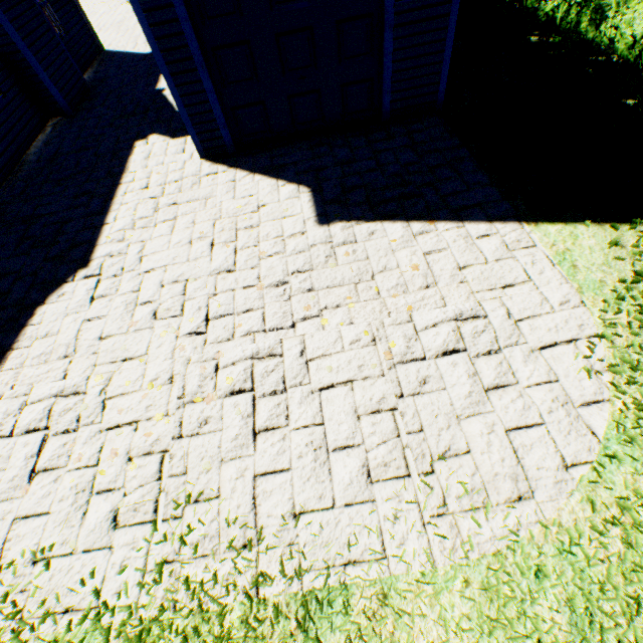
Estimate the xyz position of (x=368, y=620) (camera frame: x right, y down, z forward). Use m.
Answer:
(0.37, 2.36, 2.54)

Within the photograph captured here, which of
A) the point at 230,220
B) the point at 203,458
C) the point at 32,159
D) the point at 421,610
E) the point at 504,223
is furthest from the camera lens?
the point at 32,159

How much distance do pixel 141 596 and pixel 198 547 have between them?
1.87 ft

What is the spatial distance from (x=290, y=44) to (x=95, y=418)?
6.61 meters

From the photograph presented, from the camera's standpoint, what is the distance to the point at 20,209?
22.2 feet

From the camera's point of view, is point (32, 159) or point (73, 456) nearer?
point (73, 456)

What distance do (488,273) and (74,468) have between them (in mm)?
5447

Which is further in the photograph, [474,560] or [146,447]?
[146,447]

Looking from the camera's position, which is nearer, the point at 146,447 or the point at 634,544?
the point at 634,544

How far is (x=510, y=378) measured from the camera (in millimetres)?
3447

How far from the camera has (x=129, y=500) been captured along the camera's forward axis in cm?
326

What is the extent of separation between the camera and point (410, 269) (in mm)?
4465

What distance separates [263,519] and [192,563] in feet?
2.32

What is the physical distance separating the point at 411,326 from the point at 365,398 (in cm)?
110

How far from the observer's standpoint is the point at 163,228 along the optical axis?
574 cm

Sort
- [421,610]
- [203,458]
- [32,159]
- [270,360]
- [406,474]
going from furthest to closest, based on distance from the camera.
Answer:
[32,159], [270,360], [203,458], [406,474], [421,610]

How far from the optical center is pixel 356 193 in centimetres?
558

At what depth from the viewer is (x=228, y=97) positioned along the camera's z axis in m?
6.13

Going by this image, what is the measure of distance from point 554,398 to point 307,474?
8.56 feet

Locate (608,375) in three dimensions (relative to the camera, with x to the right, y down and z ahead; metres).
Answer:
(2.97, 0.56, 3.33)

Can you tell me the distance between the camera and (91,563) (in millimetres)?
2996

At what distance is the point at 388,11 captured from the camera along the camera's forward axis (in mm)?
5402

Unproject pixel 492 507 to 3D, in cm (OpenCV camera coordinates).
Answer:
(151, 164, 283)
